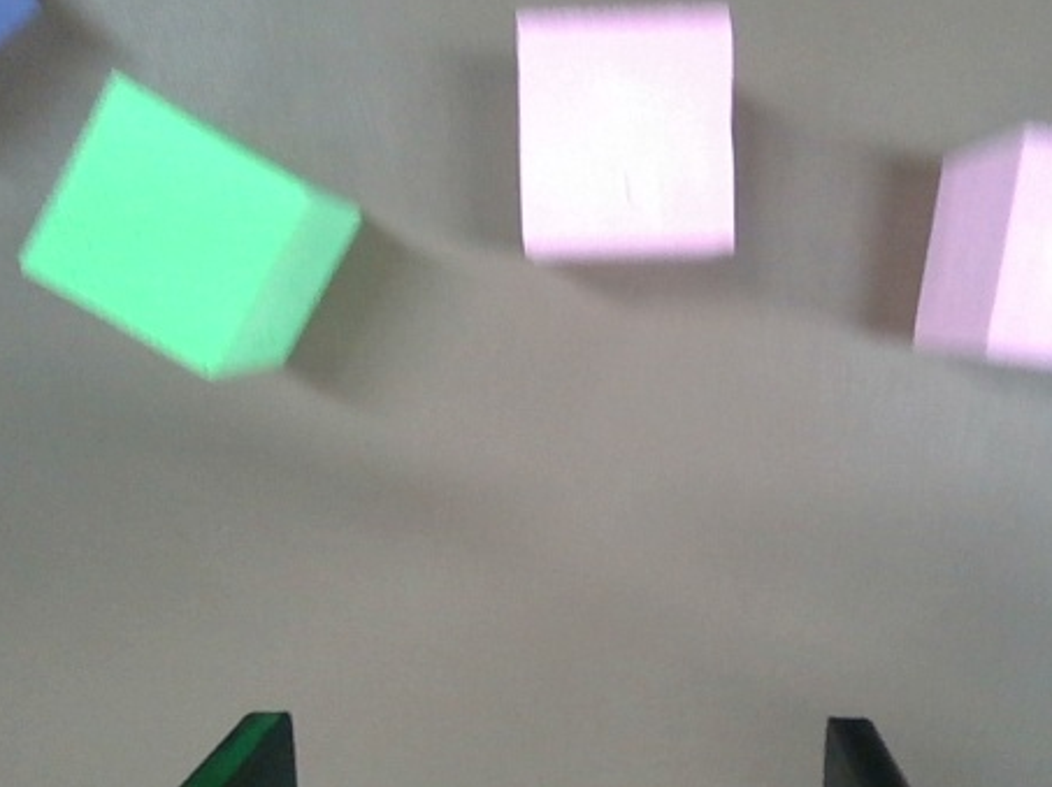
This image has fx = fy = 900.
### After a quarter turn counterclockwise, is the pink block at 625,87 below or above the green block at 173,230?
above

### Would shifting the green block at 173,230 to the right, in the camera's view, reduce its clearance from the pink block at 625,87?
yes

